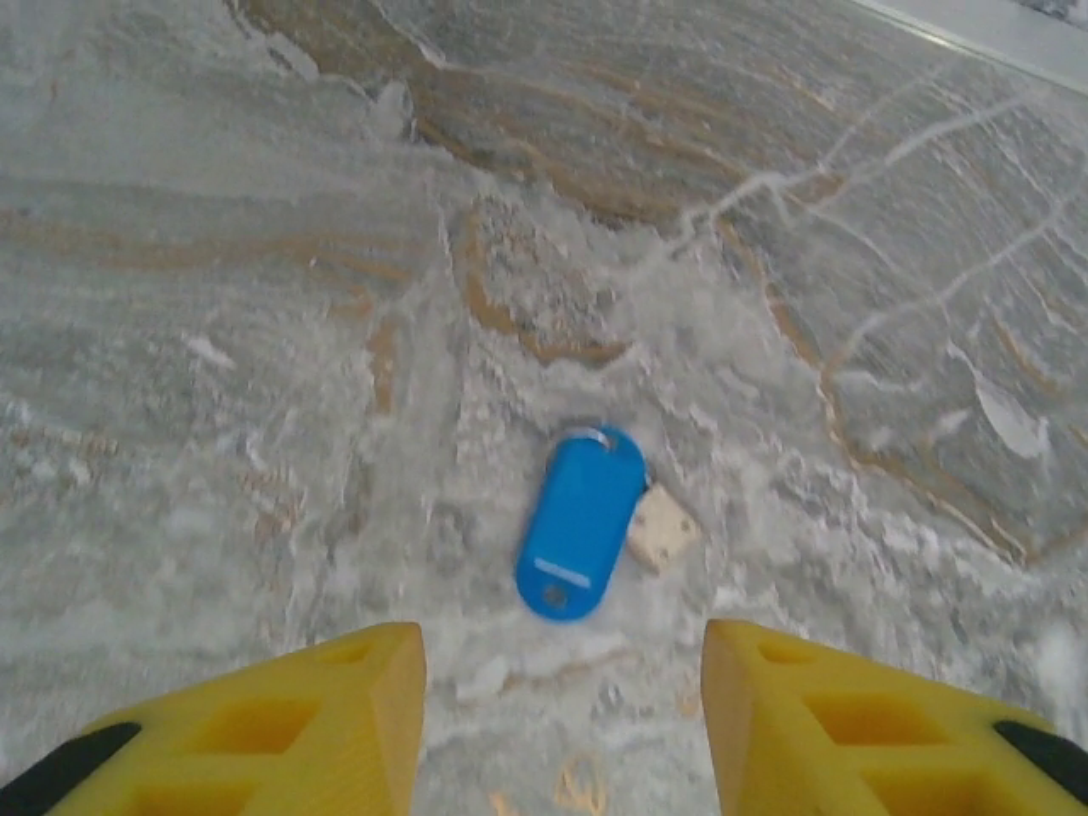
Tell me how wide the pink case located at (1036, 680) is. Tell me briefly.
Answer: There isn't a pink case in this view.
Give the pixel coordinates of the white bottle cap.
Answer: I can't tell, because I don't see any white bottle cap.
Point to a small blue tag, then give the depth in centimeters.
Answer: (582, 522), 15.8 centimetres
